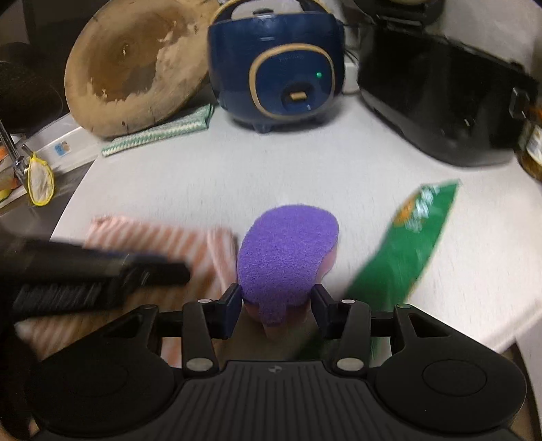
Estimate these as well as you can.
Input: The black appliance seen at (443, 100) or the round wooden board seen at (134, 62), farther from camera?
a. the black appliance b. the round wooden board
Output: b.
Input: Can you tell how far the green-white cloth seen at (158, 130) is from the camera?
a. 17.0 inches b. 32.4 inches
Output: a.
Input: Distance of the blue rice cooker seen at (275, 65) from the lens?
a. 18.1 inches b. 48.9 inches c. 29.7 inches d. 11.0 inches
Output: d.
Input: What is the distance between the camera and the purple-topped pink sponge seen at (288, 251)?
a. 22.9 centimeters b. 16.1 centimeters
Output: b.
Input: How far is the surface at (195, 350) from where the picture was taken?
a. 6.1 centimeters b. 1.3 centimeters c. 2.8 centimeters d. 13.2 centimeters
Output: a.
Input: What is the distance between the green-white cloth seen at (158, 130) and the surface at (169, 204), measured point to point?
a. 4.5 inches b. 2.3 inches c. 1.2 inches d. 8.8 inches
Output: d.
